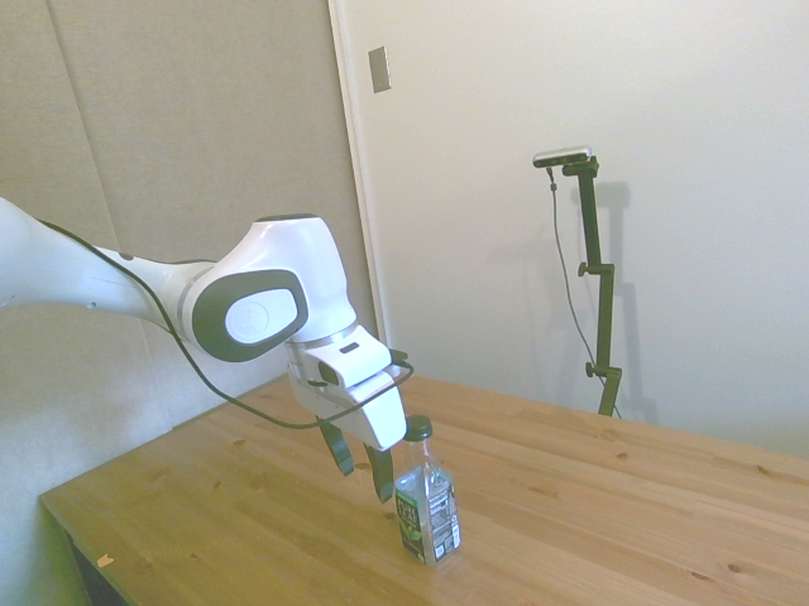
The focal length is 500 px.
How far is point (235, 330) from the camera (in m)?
0.452
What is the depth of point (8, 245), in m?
0.362
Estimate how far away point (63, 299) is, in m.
0.464
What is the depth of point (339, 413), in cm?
56.9
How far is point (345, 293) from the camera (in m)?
0.542
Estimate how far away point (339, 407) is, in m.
0.562
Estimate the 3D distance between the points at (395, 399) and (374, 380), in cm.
2.9
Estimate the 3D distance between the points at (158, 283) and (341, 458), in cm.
31.2
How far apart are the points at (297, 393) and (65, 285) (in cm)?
29.2
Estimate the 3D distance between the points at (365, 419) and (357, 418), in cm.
2.0
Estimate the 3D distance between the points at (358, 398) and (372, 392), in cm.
1.6
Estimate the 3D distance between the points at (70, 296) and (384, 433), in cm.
32.8
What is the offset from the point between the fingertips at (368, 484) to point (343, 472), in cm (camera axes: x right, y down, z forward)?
-3.5, -0.6, 2.3
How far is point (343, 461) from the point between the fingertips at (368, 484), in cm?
4.6
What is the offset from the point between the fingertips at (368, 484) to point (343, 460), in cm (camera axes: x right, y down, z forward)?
-3.5, -2.4, 2.1
